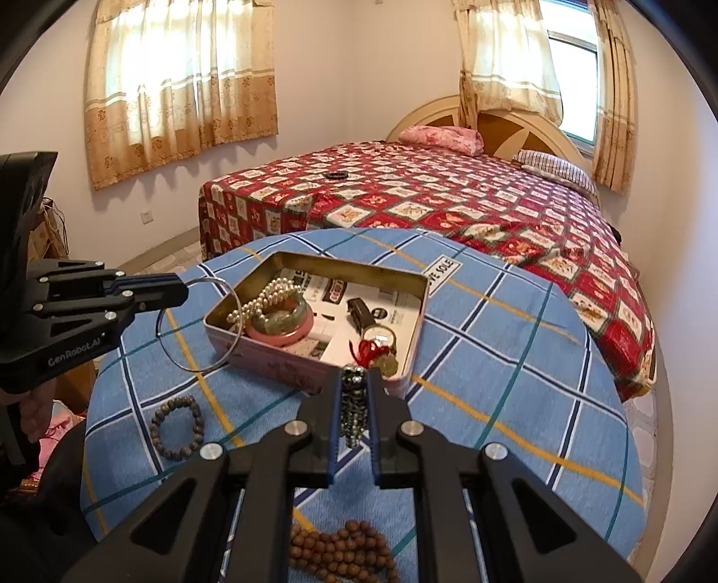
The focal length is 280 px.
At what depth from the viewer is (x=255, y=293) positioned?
0.327 metres

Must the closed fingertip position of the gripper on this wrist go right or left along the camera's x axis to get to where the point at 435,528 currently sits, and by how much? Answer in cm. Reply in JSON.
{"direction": "right", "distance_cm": 1.7}

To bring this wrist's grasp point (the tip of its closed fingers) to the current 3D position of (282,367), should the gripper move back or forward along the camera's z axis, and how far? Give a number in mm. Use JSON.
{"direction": "forward", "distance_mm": 96}

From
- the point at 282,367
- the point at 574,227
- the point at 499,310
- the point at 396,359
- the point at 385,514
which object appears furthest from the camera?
the point at 574,227

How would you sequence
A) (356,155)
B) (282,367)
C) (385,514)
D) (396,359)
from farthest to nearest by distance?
1. (356,155)
2. (396,359)
3. (282,367)
4. (385,514)

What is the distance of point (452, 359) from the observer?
258 millimetres

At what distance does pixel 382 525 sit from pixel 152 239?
84.81 inches

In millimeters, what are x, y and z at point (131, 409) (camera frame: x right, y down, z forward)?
(-213, 101, 190)

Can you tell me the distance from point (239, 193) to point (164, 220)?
1.276 m

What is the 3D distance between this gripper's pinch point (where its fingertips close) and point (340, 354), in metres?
0.141

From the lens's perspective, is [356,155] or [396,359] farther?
[356,155]

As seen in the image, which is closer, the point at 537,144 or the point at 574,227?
the point at 574,227

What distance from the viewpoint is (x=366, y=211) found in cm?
58.8

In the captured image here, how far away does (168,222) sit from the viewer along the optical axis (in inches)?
64.41

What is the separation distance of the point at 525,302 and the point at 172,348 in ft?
1.435

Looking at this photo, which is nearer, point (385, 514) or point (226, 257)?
point (385, 514)

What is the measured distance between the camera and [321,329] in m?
0.297

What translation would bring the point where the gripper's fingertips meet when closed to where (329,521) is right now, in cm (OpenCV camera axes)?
(-1.6, 11.3, 1.8)

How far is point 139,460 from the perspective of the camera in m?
0.154

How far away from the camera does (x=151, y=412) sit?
19.6 cm

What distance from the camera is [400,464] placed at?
6.6 cm

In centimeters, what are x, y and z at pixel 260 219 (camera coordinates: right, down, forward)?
(-28.1, -26.8, 79.4)

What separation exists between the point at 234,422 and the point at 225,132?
6.705 feet

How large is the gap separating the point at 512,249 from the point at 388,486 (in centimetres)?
49.9

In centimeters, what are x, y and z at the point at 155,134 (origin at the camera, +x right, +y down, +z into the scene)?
(-127.0, -111.6, 118.1)

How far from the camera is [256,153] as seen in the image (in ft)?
6.313

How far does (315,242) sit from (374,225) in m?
0.165
